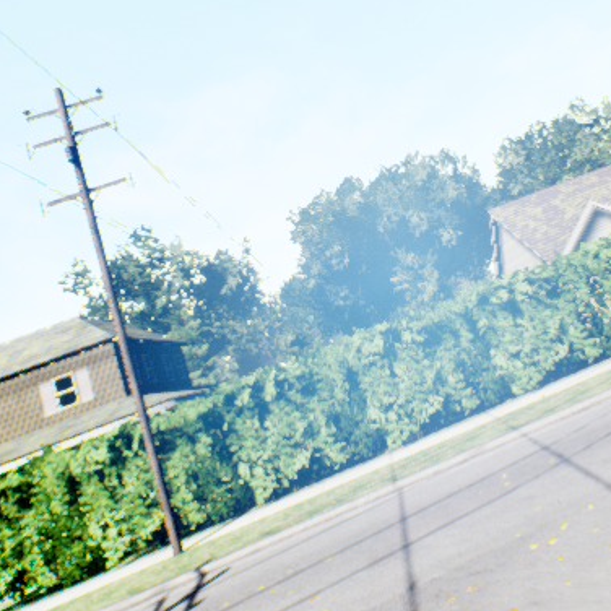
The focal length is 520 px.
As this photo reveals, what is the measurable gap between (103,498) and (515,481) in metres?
11.0

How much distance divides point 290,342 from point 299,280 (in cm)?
1723

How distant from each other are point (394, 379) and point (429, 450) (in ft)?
8.38

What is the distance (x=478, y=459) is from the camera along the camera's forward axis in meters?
10.3

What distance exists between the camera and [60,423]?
27964 millimetres

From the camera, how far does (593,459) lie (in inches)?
296

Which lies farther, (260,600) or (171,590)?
(171,590)

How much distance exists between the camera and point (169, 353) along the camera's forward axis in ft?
117

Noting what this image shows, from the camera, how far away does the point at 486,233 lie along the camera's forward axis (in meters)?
75.1

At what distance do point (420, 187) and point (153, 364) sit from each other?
48920mm

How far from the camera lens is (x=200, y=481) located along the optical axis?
1434 centimetres

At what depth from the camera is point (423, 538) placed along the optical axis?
7.64 m

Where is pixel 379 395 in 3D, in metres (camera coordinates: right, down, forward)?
(2.08, 2.33, 14.29)

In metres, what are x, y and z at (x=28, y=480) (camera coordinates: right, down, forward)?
(-6.67, 4.15, 15.12)

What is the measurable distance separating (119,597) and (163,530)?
3.38m

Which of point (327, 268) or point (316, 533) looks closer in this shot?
point (316, 533)

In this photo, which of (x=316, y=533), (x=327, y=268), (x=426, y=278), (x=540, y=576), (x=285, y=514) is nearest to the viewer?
(x=540, y=576)

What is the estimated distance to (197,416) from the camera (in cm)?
1455

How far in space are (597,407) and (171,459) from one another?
415 inches

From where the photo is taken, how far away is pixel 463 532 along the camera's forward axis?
719 cm

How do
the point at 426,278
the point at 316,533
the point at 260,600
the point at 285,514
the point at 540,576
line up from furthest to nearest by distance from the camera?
the point at 426,278 > the point at 285,514 > the point at 316,533 > the point at 260,600 > the point at 540,576

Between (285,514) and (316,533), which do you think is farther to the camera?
(285,514)

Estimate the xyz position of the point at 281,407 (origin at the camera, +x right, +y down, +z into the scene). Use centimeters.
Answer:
(-47, 255, 1448)
